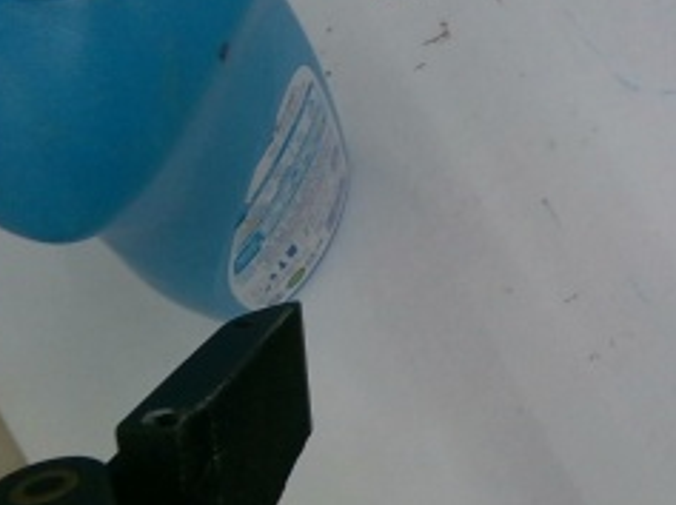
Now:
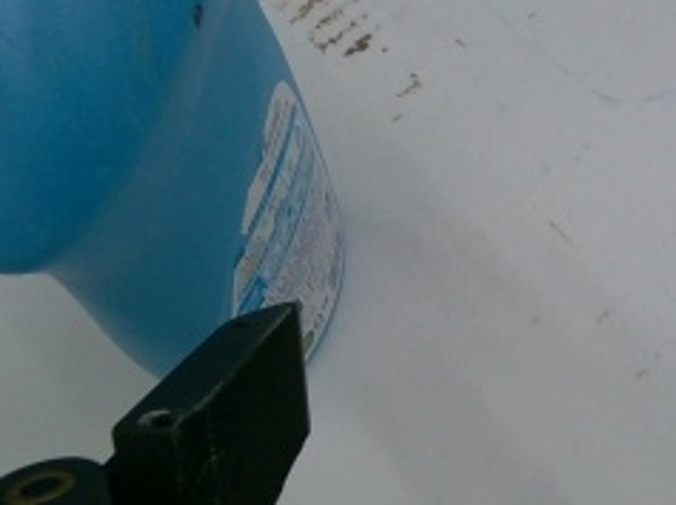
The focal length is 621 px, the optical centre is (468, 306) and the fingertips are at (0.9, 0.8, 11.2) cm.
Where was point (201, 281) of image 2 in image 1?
[204, 241]
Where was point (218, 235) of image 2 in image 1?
[223, 207]
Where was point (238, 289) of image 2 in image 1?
[236, 245]
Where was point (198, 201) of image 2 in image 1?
[208, 185]
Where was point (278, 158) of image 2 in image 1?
[288, 134]
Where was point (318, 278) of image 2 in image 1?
[315, 223]
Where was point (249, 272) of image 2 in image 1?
[248, 230]
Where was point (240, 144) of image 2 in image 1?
[251, 135]
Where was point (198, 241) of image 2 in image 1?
[205, 215]
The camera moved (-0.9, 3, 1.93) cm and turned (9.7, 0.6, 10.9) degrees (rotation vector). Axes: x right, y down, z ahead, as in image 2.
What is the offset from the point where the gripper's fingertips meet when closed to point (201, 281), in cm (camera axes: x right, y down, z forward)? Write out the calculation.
Same point in image 1: (204, 241)
Lens distortion: small
Without the rotation = (204, 241) rotated by (-9.7, -0.6, -10.9) degrees = (198, 398)
Shift in y = 398 - 281 = 117 px
Pixels from centre = 398 - 306 = 92 px
Depth = (focal length * move down - pixels from centre * move ahead) / shift = (621 * 3 - 92 * 1.93) / 117 = (1863 - 177.56) / 117 = 1685.44 / 117 = 14.4 cm
Right of the camera = (x - centre x) * depth / focal length = (201 - 468) * 14.4 / 621 = -6.2 cm
Down from the camera = (y - centre y) * depth / focal length = (281 - 306) * 14.4 / 621 = -0.6 cm
From the fingertips = (right, down, depth) - fingertips = (-6.2, -0.6, 14.4) - (0.9, 0.8, 11.2) = (-7.1, -1.4, 3.2) cm
Would closing now pinch that exact spot? no
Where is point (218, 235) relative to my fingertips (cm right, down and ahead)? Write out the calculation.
Same point in image 1: (223, 207)
Lens distortion: small
Without the rotation = (223, 207) rotated by (-9.7, -0.6, -10.9) degrees = (213, 361)
Shift in y = 361 - 235 = 126 px
Pixels from centre = 361 - 306 = 55 px
Depth = (focal length * move down - pixels from centre * move ahead) / shift = (621 * 3 - 55 * 1.93) / 126 = (1863 - 106.15) / 126 = 1756.85 / 126 = 13.9 cm
Right of the camera = (x - centre x) * depth / focal length = (218 - 468) * 13.9 / 621 = -5.6 cm
Down from the camera = (y - centre y) * depth / focal length = (235 - 306) * 13.9 / 621 = -1.6 cm
From the fingertips = (right, down, depth) - fingertips = (-5.6, -1.6, 13.9) - (0.9, 0.8, 11.2) = (-6.5, -2.4, 2.7) cm
Would closing now pinch that exact spot? no
